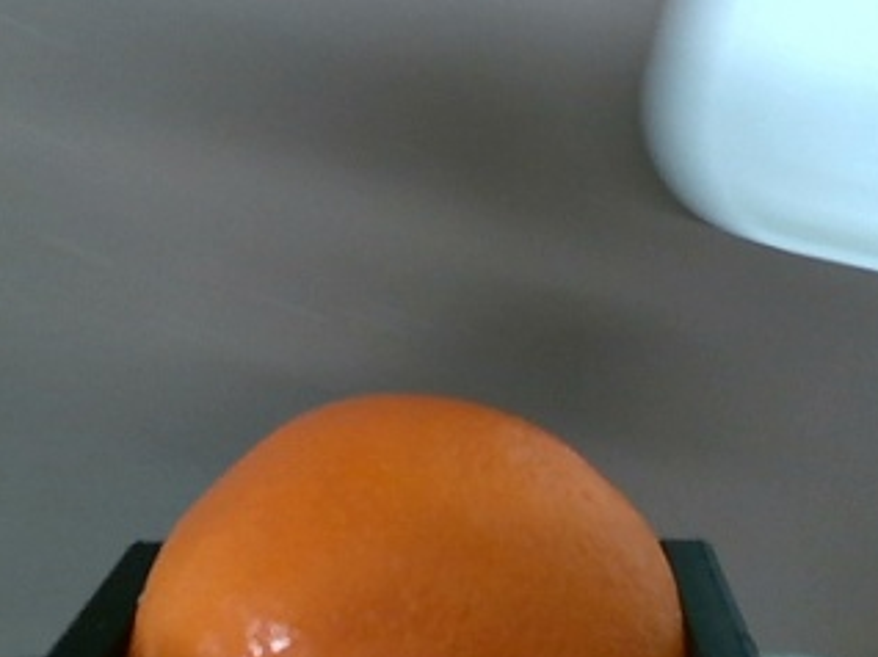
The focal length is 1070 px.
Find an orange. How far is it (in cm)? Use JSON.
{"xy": [407, 622], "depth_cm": 12.2}
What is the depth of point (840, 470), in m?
0.291
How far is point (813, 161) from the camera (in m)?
0.265
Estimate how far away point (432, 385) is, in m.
0.282
